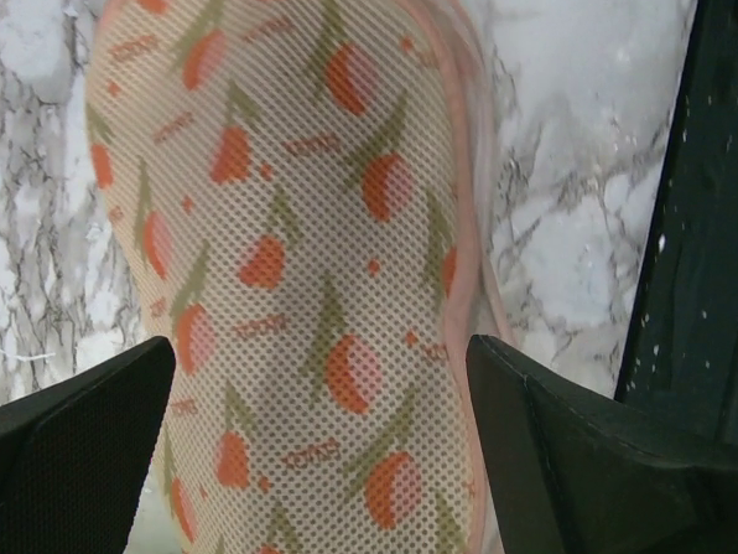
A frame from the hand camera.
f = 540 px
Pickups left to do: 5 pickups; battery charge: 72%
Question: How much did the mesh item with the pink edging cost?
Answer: I can't tell its price from a photo.

Question: How far away does the point at (124, 544) sit from the point where this was shot? [mm]
Answer: ~110mm

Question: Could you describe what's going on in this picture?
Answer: A pale mesh item printed with orange and green motifs and trimmed in pink lies on a white and grey marbled surface. Two black gripper fingers come in from the lower left and lower right, and a dark area runs along the right side.

Question: Estimate the distance from the camera to the laundry bag near (300, 260). [mm]
Answer: ~207mm

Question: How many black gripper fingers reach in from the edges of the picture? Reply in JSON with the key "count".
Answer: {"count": 2}

Question: For the log: distance between the point at (62, 88) and the laundry bag near (300, 260)? [mm]
Answer: ~190mm

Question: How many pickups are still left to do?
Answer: There are 5 pickups left to do.

Question: How far off is the point at (431, 273) from whoever took this picture? [mm]
Answer: ~213mm

